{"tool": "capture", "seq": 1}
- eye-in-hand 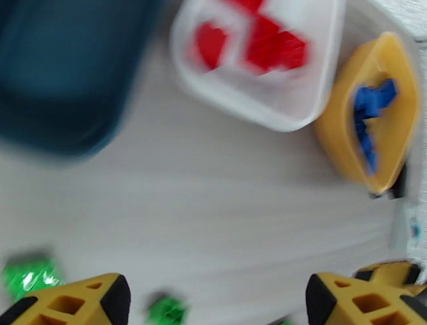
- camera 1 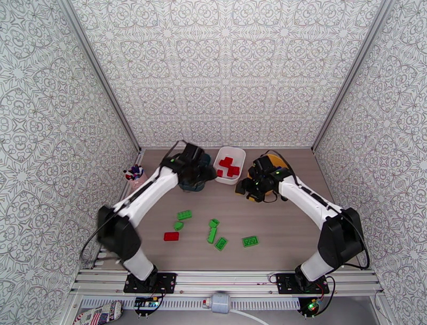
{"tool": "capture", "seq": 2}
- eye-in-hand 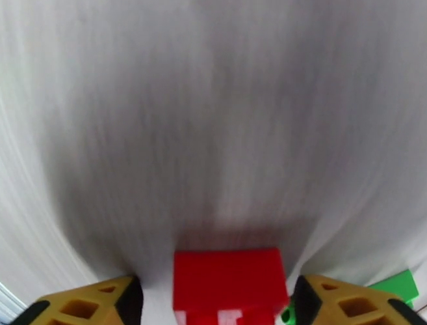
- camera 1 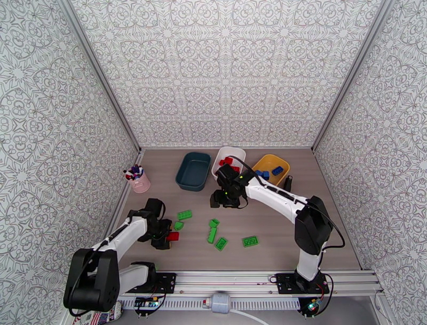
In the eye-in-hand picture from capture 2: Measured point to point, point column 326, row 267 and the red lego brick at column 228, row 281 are 1.8 inches apart.
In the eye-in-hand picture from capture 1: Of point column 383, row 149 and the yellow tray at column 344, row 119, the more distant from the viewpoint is point column 383, row 149.
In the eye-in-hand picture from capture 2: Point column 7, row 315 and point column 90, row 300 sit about 7.2 inches from each other.
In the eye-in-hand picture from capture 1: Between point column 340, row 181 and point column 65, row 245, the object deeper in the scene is point column 340, row 181.
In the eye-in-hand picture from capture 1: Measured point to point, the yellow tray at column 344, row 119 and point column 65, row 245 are 12.8 inches apart.
